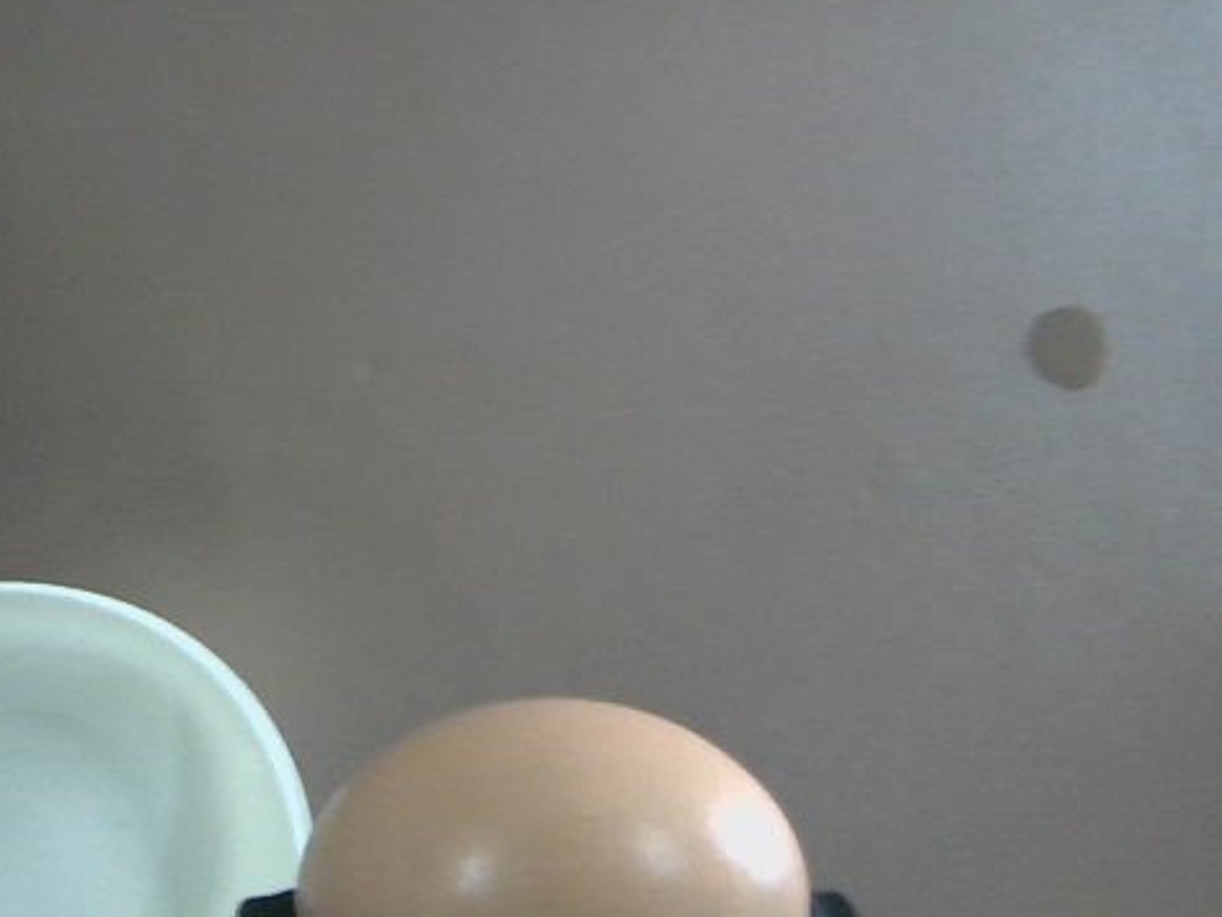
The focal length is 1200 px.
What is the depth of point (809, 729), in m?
0.289
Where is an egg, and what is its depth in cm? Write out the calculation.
Location: (546, 807)
Opposite edges: (326, 807), (778, 807)
Size in the image = 778 - 326 = 452 px
Real size ~ 5.6 cm
Distance = focal length * real size / size in the image = 1200 * 5.6 / 452 = 14.9 cm
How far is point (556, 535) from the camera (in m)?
0.284
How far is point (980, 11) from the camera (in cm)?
32.3
